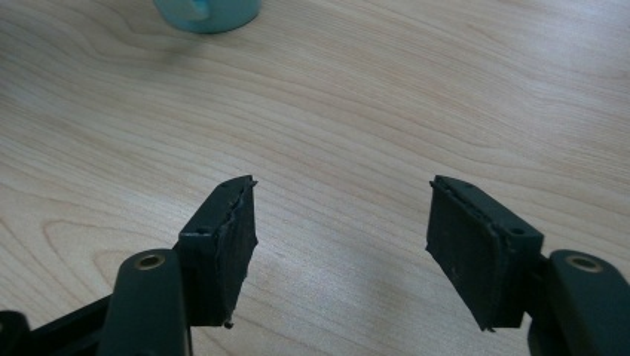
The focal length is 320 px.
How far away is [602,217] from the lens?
0.475 ft

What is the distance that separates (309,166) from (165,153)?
70 mm

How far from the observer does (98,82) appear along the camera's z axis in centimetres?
17.7

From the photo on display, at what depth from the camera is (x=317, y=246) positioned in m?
0.134

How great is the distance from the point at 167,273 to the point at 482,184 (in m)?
0.141

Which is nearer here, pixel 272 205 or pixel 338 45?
pixel 272 205

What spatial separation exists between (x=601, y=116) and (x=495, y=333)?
0.140 m

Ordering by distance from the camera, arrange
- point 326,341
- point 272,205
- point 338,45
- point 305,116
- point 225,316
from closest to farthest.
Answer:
point 225,316 < point 326,341 < point 272,205 < point 305,116 < point 338,45

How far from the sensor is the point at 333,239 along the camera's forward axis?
0.136m

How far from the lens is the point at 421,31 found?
208 millimetres

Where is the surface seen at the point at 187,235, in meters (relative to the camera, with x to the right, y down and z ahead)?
(-0.026, 0.012, 0.067)

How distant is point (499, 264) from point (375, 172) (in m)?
0.089

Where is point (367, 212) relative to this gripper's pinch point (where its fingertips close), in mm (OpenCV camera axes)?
(15, 9, 30)

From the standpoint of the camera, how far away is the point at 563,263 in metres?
0.062

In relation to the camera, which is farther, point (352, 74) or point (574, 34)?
point (574, 34)

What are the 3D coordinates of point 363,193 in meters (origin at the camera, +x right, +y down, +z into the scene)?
(0.022, 0.007, 0.147)

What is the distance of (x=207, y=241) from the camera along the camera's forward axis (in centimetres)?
6.7

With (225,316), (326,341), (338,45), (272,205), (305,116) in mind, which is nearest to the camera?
(225,316)

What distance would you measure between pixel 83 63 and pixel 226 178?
0.119m

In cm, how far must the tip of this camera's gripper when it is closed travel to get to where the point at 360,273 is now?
3.7

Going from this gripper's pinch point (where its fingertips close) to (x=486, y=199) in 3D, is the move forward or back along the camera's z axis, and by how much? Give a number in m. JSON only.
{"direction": "back", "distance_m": 0.031}

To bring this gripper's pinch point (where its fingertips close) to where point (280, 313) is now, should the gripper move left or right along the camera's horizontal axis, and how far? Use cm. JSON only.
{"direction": "left", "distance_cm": 2.2}

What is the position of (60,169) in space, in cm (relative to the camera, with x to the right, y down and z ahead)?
(-11.8, -0.4, 14.8)

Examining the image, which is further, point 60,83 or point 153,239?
point 60,83

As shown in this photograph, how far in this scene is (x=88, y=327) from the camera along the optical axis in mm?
62

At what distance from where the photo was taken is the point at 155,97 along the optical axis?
17.3 cm

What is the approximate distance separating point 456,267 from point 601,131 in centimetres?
15.2
